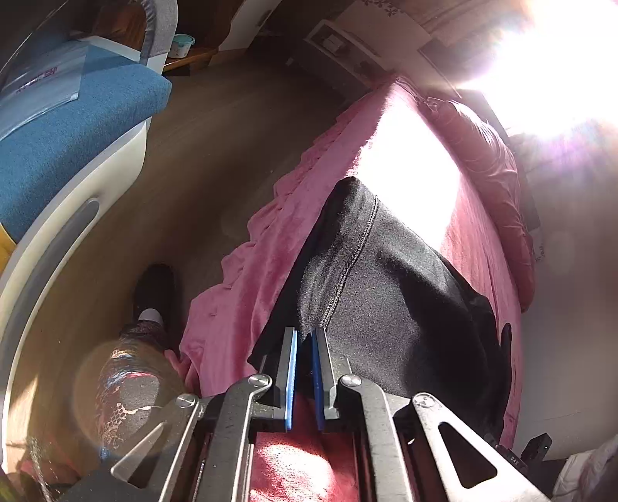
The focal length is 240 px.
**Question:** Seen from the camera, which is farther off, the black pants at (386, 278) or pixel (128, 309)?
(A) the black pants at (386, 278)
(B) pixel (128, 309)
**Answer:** B

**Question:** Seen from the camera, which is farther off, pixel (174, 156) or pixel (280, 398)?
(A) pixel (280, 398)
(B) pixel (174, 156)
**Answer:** B

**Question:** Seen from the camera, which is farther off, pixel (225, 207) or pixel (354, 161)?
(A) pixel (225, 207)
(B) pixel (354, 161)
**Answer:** A

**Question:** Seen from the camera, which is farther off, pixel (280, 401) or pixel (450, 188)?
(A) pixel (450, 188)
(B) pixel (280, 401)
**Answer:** A

